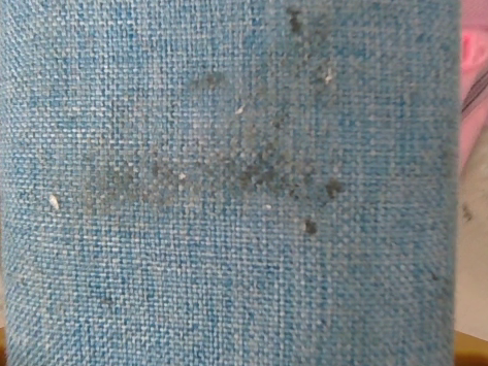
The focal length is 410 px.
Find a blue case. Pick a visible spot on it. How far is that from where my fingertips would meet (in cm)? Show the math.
Where the fingertips would meet: at (231, 327), depth ≈ 9.4 cm
Blue case: at (231, 185), depth ≈ 5.0 cm
Forward = object depth − fingertip depth = 5.0 − 9.4 = -4.4 cm
Right of the fingertips ≈ 0.0 cm
Down from the fingertips ≈ -3.3 cm
Distance = √(forward² + right² + down²) = √((-4.4)² + 0.0² + (-3.3)²) = 5.5 cm
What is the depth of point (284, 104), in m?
0.049
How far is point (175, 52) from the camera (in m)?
0.050
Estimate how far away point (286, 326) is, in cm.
5.0
